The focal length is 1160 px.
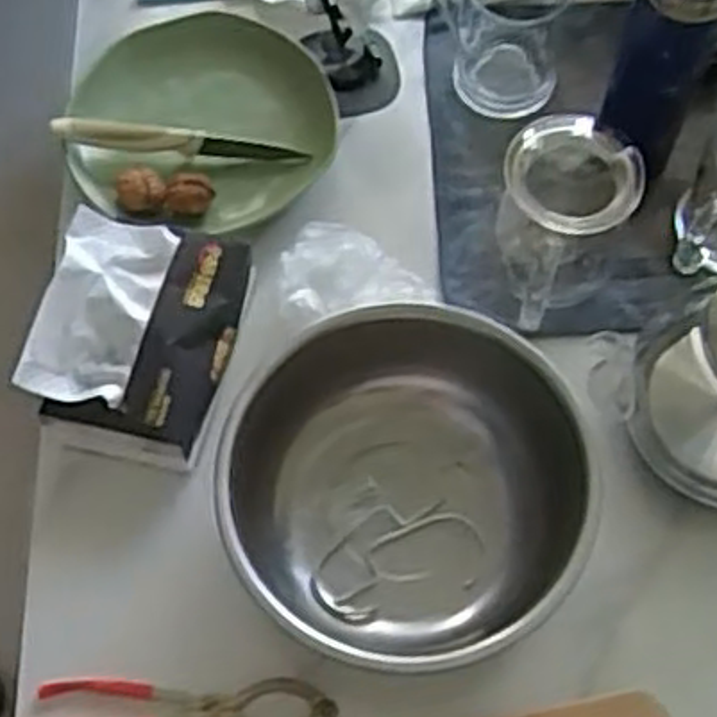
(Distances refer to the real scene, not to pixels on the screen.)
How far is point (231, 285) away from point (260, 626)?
0.738 feet

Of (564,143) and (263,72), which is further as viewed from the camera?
(263,72)

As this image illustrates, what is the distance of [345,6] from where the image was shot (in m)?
0.841

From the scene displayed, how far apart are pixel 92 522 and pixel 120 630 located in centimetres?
7.5

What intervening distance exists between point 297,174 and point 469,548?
301 mm

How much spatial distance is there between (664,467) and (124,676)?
1.188 feet

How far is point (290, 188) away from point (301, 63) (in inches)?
4.48

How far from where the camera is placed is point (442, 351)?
746mm

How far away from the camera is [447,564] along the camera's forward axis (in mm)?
745

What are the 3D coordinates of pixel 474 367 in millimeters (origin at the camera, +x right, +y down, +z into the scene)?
(75, 6, 748)

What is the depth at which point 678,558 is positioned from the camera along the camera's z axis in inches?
29.69

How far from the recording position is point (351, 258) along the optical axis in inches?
31.07

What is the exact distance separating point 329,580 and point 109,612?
138mm

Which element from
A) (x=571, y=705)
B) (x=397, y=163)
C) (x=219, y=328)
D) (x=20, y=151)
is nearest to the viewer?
(x=571, y=705)

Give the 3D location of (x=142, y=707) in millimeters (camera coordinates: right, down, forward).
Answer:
(-131, 211, 705)

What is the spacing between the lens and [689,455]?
2.376ft

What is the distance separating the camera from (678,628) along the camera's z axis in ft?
2.420

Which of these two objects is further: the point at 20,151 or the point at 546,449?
the point at 20,151

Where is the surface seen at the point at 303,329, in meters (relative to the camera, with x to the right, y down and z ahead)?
(-0.036, -0.019, 0.752)

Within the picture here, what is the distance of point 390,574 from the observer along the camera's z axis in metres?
0.743

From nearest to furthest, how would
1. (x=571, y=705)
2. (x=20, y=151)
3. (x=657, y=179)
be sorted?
(x=571, y=705), (x=657, y=179), (x=20, y=151)

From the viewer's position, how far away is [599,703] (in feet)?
2.279

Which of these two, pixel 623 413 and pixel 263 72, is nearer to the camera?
pixel 623 413
